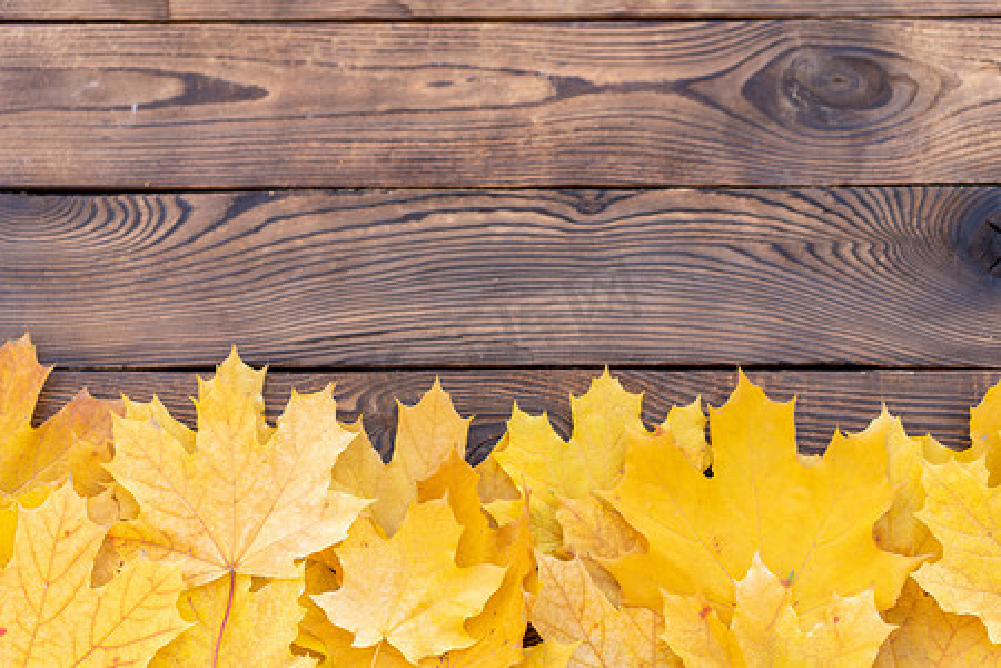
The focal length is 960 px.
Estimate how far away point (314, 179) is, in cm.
53.0
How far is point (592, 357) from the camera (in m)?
0.520
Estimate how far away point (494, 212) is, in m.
0.528
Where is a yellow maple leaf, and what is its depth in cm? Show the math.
Position in the image: (755, 513)
Edge pixels: (603, 495), (915, 560)
Size in the image = sqrt((915 - 603)^2 + (560 - 495)^2) = 319 px
Physical size: about 14.5 cm
Depth = focal length * physical size / size in the image = 960 * 14.5 / 319 = 43.6 cm
